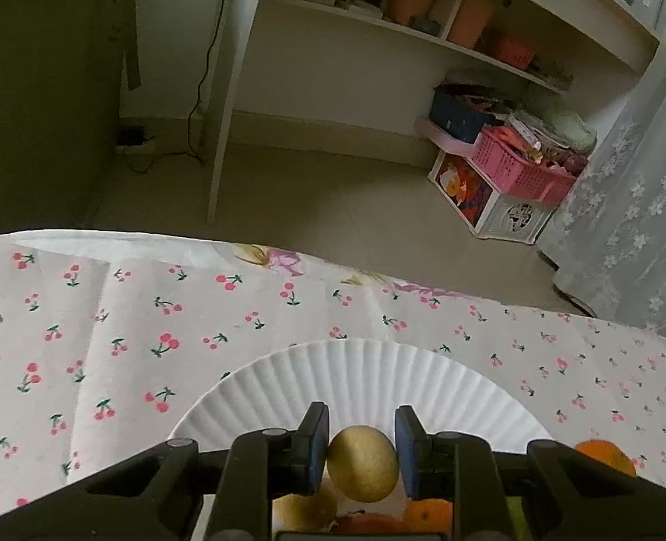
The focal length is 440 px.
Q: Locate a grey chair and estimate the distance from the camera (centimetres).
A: I can't spot any grey chair.
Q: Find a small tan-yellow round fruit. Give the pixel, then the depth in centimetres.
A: (364, 470), 13 cm
